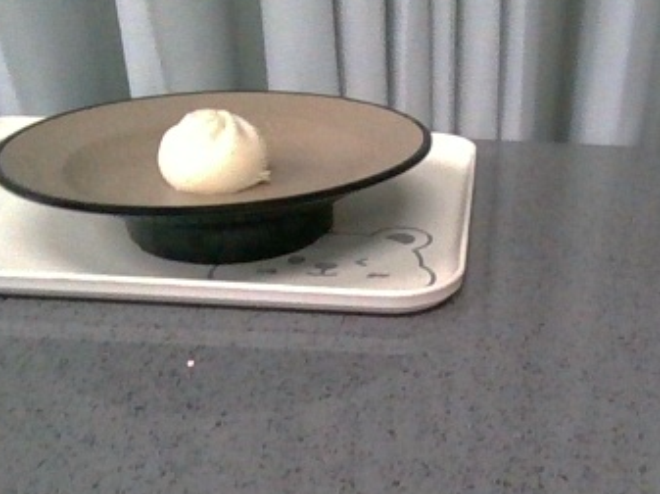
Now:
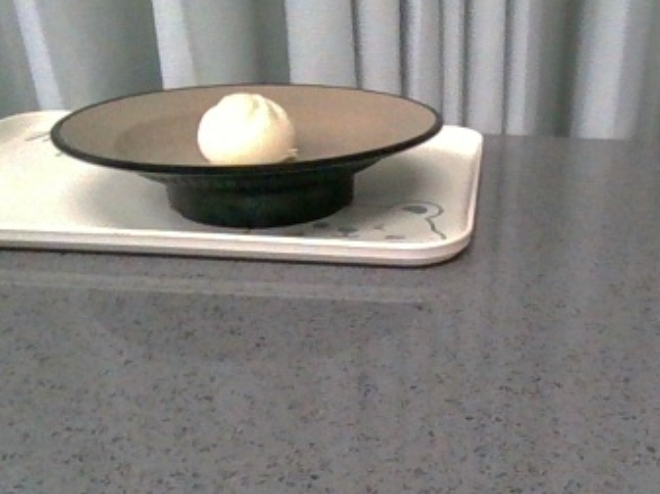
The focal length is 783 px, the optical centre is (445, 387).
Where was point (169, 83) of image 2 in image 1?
[135, 85]
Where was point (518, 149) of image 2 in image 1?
[513, 159]
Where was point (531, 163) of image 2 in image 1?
[528, 176]
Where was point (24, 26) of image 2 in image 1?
out of view
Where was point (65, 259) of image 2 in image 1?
[8, 307]
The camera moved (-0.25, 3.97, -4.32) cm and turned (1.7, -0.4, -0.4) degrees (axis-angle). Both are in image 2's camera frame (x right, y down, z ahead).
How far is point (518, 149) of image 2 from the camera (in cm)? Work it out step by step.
Same point in image 1: (513, 159)
Lens distortion: small
With the camera's turn undone = (513, 159) rotated by (-1.7, 0.4, 0.4) degrees = (519, 184)
Parallax in y = 184 - 149 = 35 px
Pixels from centre = 184 - 387 = -203 px
Depth = (focal length * move down - pixels from centre * move ahead) / parallax = (783 * 3.97 - (-203) * (-4.32)) / 35 = (3108.51 - 876.96) / 35 = 2231.55 / 35 = 63.8 cm
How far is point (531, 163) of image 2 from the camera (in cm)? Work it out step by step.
Same point in image 1: (528, 176)
Lens distortion: small
With the camera's turn undone = (528, 176) rotated by (-1.7, 0.4, 0.4) degrees = (534, 201)
Parallax in y = 201 - 163 = 38 px
Pixels from centre = 201 - 387 = -186 px
Depth = (focal length * move down - pixels from centre * move ahead) / parallax = (783 * 3.97 - (-186) * (-4.32)) / 38 = (3108.51 - 803.52) / 38 = 2304.99 / 38 = 60.7 cm
